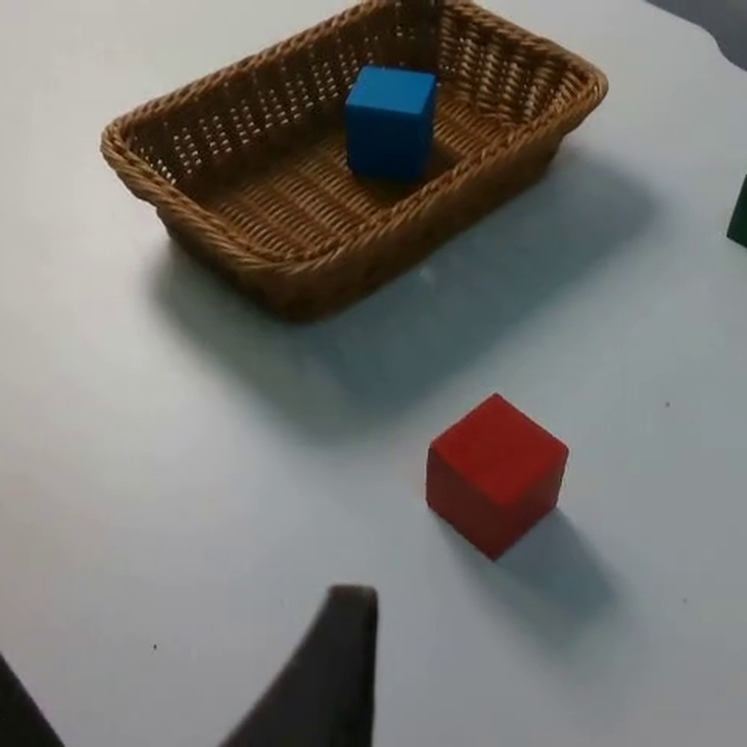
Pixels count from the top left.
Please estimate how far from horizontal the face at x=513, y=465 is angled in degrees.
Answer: 1
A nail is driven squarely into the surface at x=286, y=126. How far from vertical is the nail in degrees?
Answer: 70
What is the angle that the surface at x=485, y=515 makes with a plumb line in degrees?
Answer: 1
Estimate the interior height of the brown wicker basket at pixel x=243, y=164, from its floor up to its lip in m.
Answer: 0.061
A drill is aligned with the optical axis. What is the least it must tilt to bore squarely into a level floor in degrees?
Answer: 42
